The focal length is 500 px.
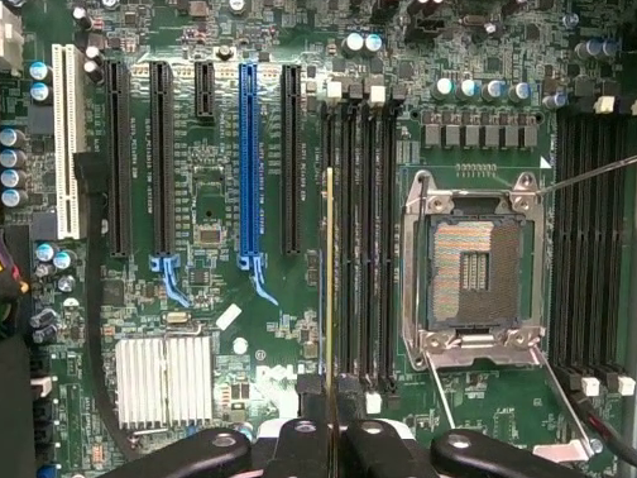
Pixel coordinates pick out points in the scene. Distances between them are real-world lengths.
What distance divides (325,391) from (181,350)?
11.6 centimetres

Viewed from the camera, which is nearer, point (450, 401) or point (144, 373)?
point (144, 373)

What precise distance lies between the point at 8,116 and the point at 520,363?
10.77 inches

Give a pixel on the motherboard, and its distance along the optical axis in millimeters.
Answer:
[209,262], 241 millimeters

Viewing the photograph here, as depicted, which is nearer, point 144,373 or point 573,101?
point 144,373

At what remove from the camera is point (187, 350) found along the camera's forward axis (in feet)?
0.775

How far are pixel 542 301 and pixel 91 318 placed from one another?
229mm

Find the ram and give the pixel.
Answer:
[330, 300]

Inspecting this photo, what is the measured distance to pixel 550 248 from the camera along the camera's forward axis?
0.268m

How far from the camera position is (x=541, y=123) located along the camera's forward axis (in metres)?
0.263

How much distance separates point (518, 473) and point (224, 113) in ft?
0.645

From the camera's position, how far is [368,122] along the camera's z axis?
0.244 meters

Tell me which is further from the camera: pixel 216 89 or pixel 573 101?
pixel 573 101

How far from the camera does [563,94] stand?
0.859 feet

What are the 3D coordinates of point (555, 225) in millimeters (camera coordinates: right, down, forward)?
(124, -7, 266)

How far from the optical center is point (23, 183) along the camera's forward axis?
0.222 metres

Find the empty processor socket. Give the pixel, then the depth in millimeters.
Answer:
[474,269], 261 millimeters

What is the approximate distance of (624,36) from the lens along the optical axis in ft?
0.878

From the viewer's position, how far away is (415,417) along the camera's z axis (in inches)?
10.35

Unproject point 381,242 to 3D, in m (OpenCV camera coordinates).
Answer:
(0.031, 0.002, 0.251)
